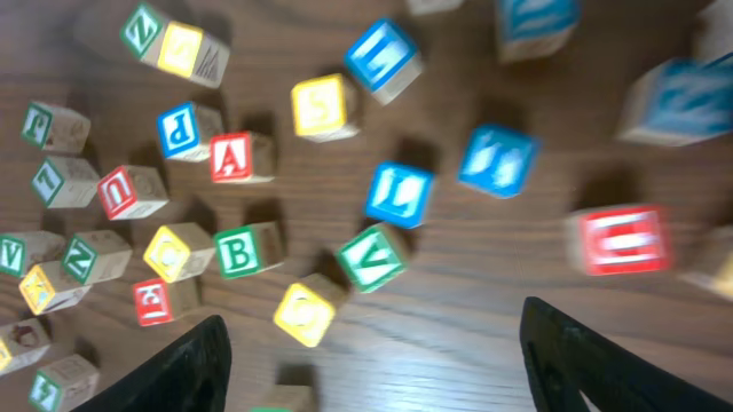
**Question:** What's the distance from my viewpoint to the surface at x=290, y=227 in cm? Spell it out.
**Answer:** twenty-six centimetres

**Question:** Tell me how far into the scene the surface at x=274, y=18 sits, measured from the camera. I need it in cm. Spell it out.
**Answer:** twenty-six centimetres

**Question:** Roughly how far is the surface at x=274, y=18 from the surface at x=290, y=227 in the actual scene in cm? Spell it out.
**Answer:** fifteen centimetres

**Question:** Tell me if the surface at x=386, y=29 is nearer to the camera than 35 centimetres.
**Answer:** yep

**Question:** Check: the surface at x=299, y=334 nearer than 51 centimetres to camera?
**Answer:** yep

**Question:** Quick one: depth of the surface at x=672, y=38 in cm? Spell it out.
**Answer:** nineteen centimetres

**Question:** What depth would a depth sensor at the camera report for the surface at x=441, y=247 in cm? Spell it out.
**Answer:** twenty-three centimetres

